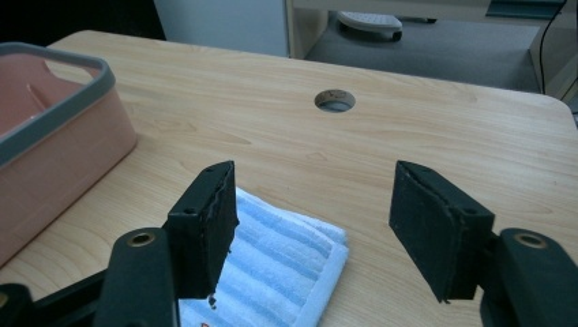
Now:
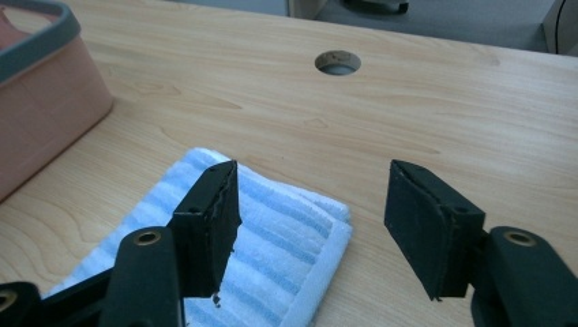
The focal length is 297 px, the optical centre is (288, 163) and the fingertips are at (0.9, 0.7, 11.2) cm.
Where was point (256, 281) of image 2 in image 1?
[269, 295]
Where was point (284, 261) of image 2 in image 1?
[292, 278]
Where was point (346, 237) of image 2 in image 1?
[344, 257]
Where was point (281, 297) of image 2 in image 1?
[290, 309]
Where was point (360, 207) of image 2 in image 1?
[356, 231]
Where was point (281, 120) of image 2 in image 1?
[286, 154]
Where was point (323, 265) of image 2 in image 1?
[325, 281]
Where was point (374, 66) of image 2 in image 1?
[366, 103]
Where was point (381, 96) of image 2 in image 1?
[373, 131]
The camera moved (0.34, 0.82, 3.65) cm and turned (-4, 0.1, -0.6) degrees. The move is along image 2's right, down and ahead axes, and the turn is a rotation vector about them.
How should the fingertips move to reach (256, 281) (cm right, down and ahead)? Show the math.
Match in image 1: (269, 295)
Lens distortion: small, but the parallax is too slight for a reliable depth
Depth ≈ 16.0 cm
Right of the camera = (x − centre x) × depth ÷ focal length = (256 − 288) × 16.0 ÷ 297 = -1.7 cm
Down from the camera = (y − centre y) × depth ÷ focal length = (281 − 163) × 16.0 ÷ 297 = 6.4 cm
From the fingertips = (right, down, depth) − fingertips = (-1.7, 6.4, 16.0) − (0.9, 0.7, 11.2) = (-2.6, 5.7, 4.8) cm
Between the fingers? no
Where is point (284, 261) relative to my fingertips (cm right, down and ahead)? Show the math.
Match in image 1: (292, 278)
Lens distortion: small
Corrected for the turn = (292, 278) rotated by (4, -0.1, 0.6) degrees = (290, 255)
Shift in x = 290 − 284 = 6 px, too small to triangulate
Depth ≈ 16.6 cm
Right of the camera = (x − centre x) × depth ÷ focal length = (284 − 288) × 16.6 ÷ 297 = -0.2 cm
Down from the camera = (y − centre y) × depth ÷ focal length = (261 − 163) × 16.6 ÷ 297 = 5.5 cm
From the fingertips = (right, down, depth) − fingertips = (-0.2, 5.5, 16.6) − (0.9, 0.7, 11.2) = (-1.1, 4.8, 5.4) cm
Between the fingers? no
